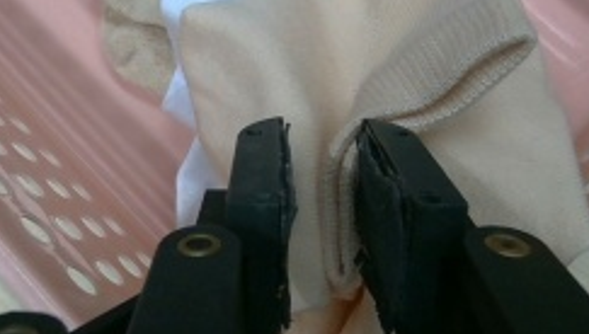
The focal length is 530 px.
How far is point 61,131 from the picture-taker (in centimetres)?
18.2

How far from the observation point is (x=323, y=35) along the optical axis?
12.5 cm

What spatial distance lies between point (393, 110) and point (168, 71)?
0.096 m

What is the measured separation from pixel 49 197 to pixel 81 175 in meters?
0.039

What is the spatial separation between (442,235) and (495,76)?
0.129 feet

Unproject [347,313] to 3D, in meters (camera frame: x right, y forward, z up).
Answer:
(0.011, 0.116, -0.031)

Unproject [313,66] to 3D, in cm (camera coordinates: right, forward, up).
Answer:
(0.4, 12.1, 2.3)

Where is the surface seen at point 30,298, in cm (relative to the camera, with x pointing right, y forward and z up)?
(-4.9, 9.7, -2.4)

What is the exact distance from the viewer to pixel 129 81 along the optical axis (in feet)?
0.585

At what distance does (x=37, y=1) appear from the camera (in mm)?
188

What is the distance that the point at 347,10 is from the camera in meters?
0.125

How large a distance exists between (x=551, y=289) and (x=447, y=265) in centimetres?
1.5

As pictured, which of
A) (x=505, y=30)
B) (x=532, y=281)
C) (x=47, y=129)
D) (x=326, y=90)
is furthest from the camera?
(x=47, y=129)

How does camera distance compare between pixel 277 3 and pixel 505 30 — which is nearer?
pixel 505 30

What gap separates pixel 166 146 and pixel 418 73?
105 mm

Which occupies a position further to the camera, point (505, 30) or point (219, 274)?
point (505, 30)

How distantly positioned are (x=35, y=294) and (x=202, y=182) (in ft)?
0.204

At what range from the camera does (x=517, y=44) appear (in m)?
0.098

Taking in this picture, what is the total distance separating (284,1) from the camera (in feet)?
0.414

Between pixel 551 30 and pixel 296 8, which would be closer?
pixel 296 8

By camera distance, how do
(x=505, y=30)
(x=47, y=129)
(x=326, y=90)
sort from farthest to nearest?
(x=47, y=129), (x=326, y=90), (x=505, y=30)

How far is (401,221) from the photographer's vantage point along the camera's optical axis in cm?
7.7

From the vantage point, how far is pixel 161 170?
0.596 feet
